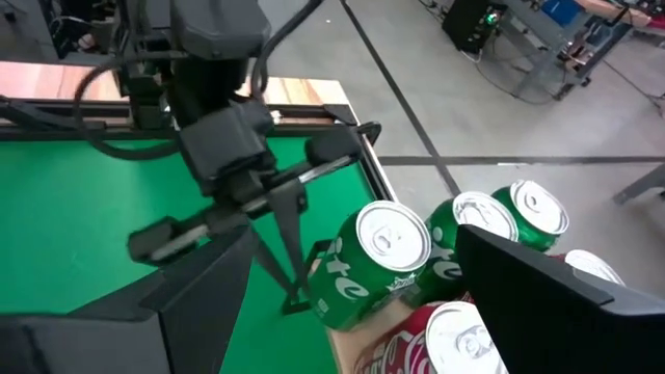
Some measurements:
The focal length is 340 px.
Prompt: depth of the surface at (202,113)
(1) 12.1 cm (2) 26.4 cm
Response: 2

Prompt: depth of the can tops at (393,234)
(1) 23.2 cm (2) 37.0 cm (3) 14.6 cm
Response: 1

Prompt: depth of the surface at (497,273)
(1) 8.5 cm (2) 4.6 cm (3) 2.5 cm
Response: 1

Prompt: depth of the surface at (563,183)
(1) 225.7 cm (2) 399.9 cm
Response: 1

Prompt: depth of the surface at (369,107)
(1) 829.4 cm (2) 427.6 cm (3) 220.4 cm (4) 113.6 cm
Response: 3

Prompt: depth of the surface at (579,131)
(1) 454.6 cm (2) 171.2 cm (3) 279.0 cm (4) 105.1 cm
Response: 3

